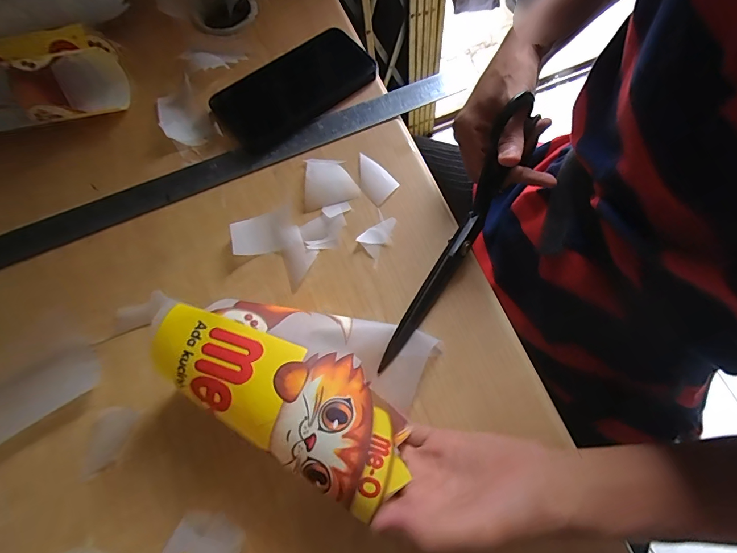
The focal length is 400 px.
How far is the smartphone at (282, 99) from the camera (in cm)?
39.1
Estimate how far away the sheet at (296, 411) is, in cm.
27.9
